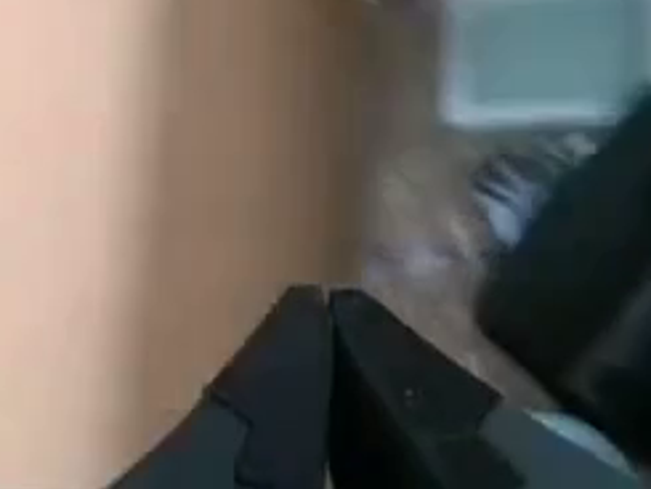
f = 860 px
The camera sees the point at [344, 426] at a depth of 4 inches.
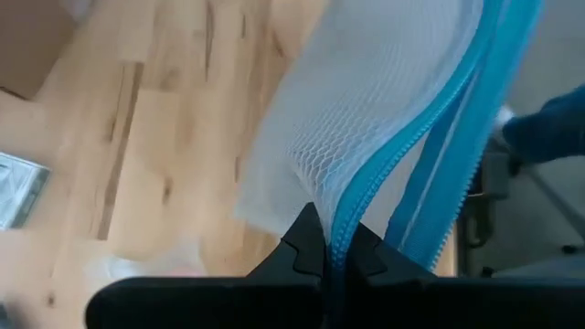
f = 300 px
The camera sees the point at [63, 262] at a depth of 11 inches.
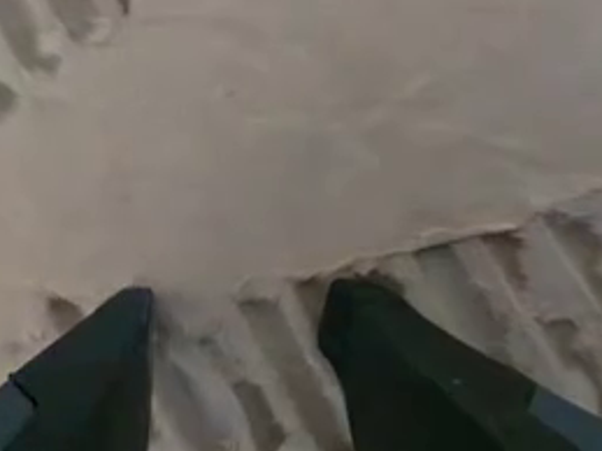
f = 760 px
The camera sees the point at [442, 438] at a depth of 3 inches.
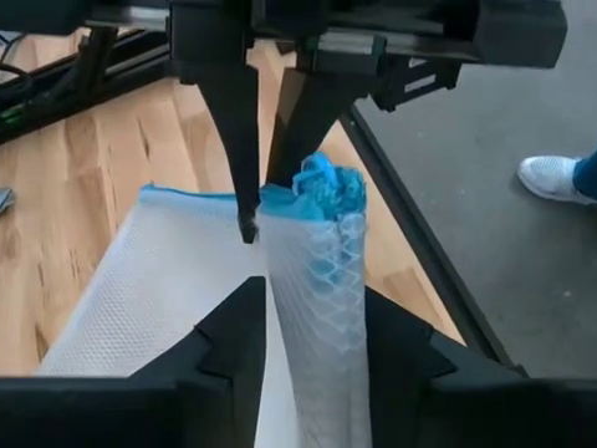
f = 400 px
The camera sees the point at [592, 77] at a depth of 48 inches.
